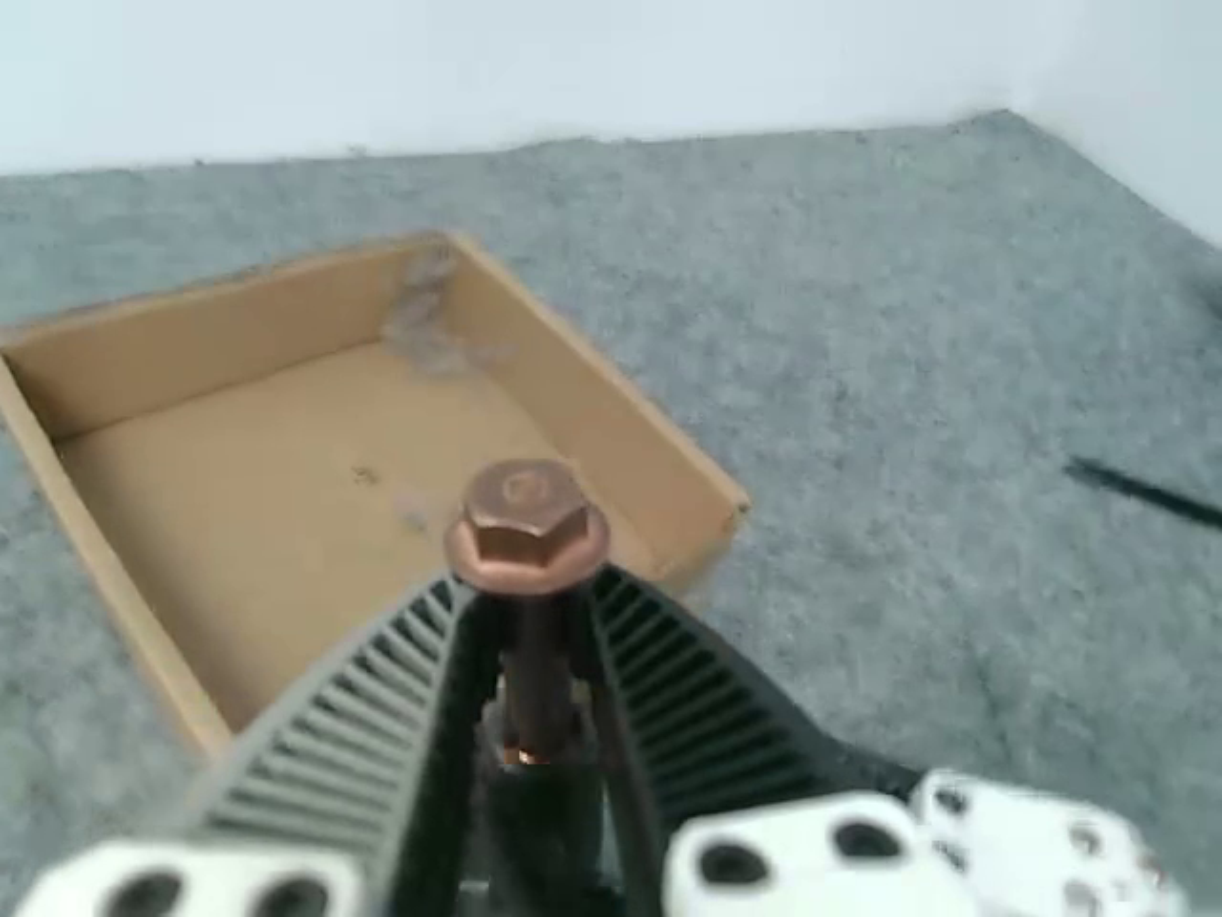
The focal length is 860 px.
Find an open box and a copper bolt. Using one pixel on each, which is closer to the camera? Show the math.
Open box: at (134, 373), depth ≈ 26.5 cm
Copper bolt: at (529, 526), depth ≈ 10.3 cm
Compare the depths: 10.3 < 26.5
Closer to the camera: copper bolt
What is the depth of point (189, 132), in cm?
38.0
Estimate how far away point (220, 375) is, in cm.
28.6
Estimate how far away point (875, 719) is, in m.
0.248
